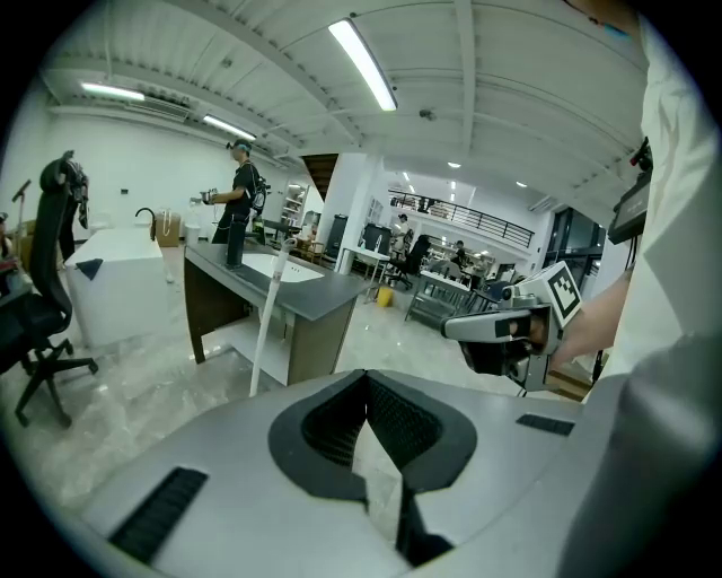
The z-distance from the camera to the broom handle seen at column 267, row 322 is 401 mm.
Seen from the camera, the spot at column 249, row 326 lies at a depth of 1022 mm.
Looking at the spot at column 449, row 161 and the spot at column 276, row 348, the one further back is the spot at column 449, row 161.
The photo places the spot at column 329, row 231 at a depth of 3451 mm.
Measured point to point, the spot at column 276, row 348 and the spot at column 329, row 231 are 2952 mm apart.
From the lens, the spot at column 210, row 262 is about 510 mm away.
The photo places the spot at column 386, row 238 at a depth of 3011 mm.
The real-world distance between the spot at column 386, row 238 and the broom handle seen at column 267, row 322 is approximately 2866 mm.
